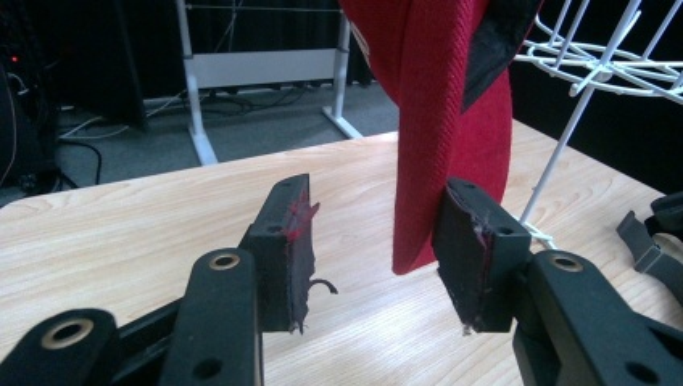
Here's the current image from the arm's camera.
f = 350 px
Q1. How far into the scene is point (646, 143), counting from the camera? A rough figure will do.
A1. 96 centimeters

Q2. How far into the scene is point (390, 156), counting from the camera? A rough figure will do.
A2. 53 centimeters

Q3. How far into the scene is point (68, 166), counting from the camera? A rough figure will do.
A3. 142 centimeters

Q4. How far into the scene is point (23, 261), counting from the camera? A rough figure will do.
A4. 31 centimeters

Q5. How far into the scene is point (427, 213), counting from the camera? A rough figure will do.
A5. 9 centimeters

